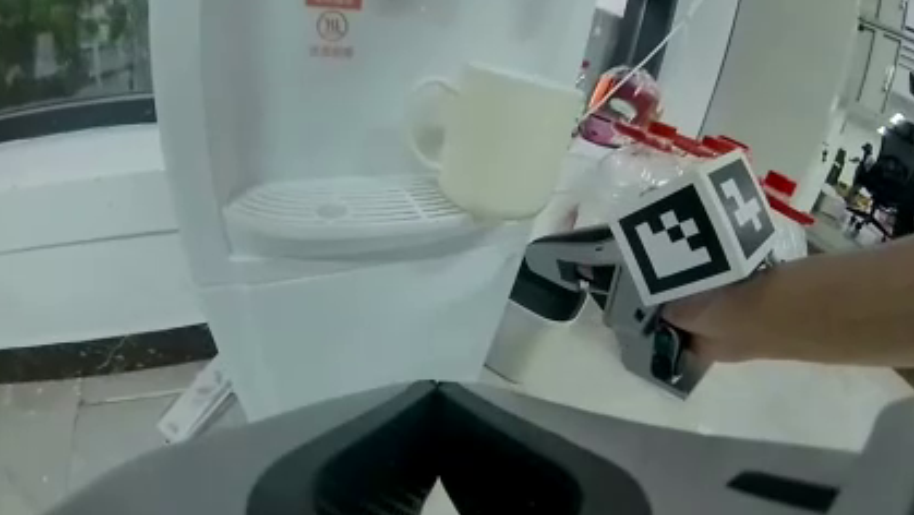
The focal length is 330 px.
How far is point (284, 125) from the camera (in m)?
0.198
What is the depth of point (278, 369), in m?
0.264
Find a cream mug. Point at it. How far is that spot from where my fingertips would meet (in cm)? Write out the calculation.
Where the fingertips would meet: at (457, 373), depth: about 11.0 cm
Cream mug: at (500, 134), depth: about 18.7 cm
Forward = object depth - fingertip depth = 18.7 - 11.0 = 7.7 cm
Right of the fingertips: about 3.0 cm
Down from the fingertips: about -10.5 cm
Distance = sqrt(forward^2 + right^2 + down^2) = sqrt(7.7^2 + 3.0^2 + (-10.5)^2) = 13.4 cm
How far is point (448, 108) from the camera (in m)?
0.210
